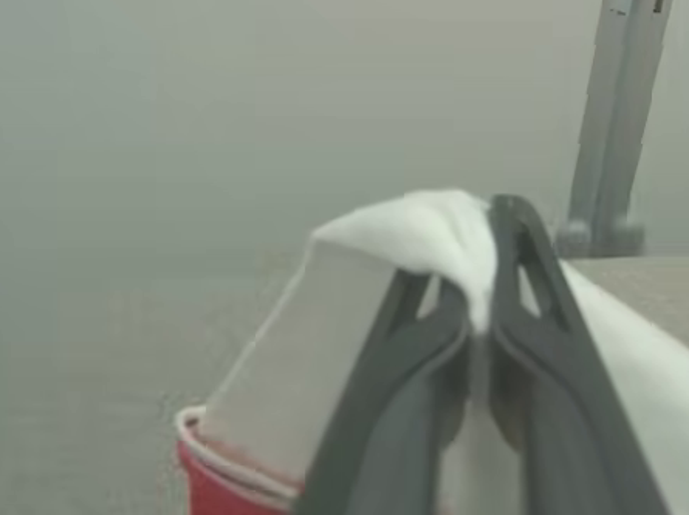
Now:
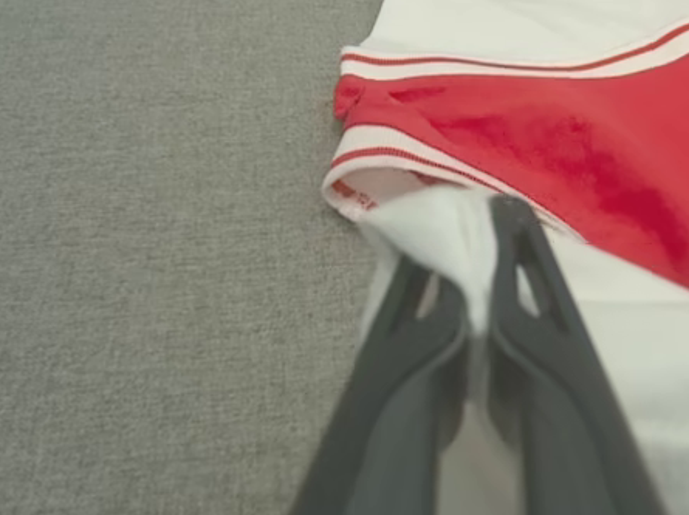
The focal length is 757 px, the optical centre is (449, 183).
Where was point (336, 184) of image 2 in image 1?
out of view
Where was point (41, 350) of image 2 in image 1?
out of view
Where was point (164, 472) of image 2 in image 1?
out of view
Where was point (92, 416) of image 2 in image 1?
out of view
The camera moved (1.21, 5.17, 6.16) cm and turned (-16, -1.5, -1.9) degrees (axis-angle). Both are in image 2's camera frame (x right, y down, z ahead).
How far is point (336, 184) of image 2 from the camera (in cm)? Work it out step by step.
Same point in image 1: out of view, so can't triangulate
Depth ≈ 22.4 cm
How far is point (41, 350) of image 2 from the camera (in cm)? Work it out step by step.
Same point in image 1: out of view, so can't triangulate
Depth ≈ 18.0 cm
